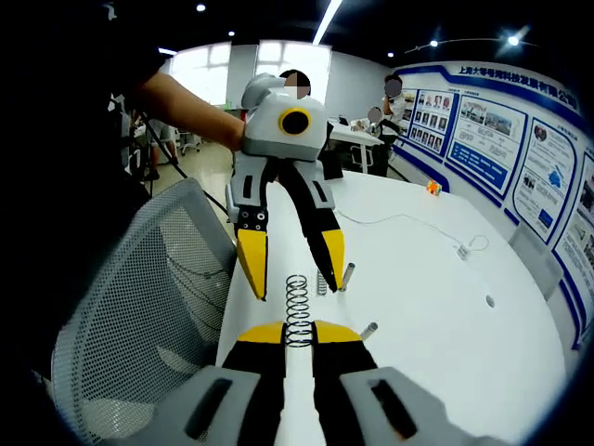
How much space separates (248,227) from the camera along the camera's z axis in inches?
5.52

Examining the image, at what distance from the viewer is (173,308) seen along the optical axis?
215 millimetres

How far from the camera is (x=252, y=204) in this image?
0.488 ft

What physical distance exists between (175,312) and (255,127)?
0.832 feet

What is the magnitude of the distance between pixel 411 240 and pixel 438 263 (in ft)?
0.322

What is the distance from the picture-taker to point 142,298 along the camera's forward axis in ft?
0.561

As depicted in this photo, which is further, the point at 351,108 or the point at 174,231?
the point at 351,108

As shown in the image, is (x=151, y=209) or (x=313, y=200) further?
(x=151, y=209)

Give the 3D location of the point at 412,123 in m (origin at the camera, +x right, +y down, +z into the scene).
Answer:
(2.117, -2.025, 2.865)

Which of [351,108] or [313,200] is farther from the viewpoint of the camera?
[351,108]

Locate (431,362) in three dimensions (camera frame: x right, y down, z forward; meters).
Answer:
(0.204, 0.208, 0.203)

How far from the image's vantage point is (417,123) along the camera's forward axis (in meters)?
2.722

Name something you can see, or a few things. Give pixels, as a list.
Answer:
- pin (345, 275)

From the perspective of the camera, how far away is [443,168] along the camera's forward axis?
224.6cm

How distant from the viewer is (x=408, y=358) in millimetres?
215

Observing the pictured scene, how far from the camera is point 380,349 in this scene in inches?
9.04

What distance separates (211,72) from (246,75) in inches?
36.46

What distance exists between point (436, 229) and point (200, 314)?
66.6 cm
